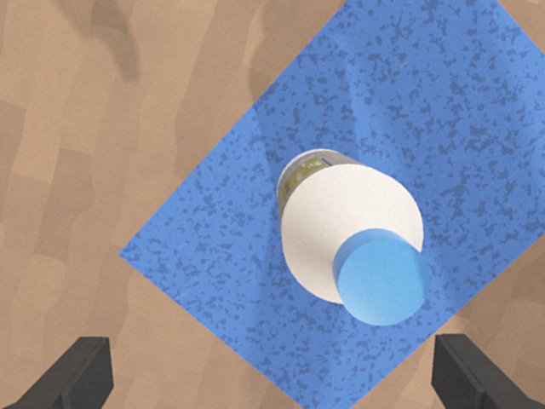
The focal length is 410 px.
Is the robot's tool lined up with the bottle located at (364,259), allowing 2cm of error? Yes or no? no
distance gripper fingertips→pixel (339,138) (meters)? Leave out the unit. 0.18
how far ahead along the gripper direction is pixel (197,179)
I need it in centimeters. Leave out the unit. 16
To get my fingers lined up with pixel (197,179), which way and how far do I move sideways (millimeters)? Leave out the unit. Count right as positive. -53
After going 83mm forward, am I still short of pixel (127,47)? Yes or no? yes
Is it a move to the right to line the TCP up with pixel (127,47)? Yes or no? no
